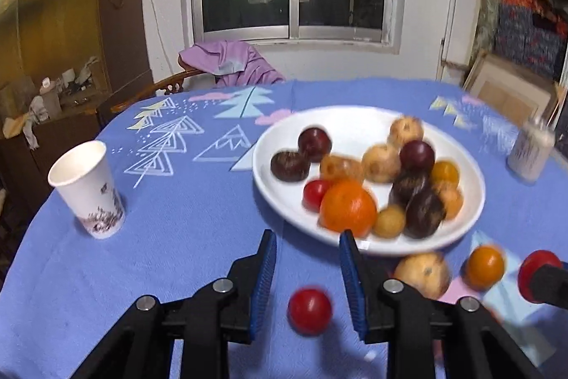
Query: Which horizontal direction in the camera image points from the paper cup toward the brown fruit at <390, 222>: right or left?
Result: right
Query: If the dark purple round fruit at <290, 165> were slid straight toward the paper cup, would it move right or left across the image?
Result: left
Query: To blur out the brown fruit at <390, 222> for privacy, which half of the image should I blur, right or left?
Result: right
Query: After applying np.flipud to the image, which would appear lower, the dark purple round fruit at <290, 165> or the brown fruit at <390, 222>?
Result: the dark purple round fruit
